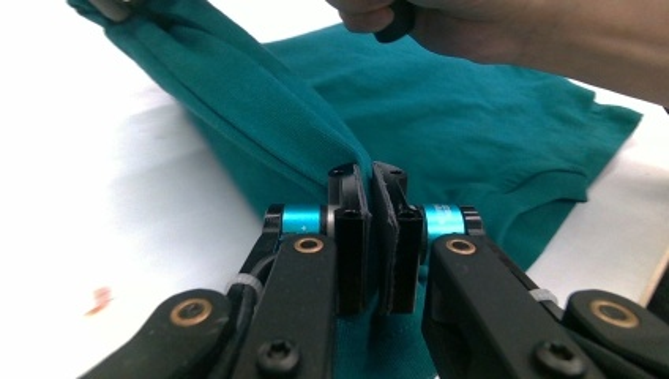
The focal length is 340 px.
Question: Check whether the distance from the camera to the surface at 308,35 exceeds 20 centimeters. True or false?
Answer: true

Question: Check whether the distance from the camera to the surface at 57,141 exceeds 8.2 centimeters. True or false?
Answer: true

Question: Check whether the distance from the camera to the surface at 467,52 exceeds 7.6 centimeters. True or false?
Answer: true

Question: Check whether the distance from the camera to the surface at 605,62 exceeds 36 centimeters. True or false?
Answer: false

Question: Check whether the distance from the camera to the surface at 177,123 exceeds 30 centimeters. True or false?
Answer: false

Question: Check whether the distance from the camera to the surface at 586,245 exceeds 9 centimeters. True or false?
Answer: true

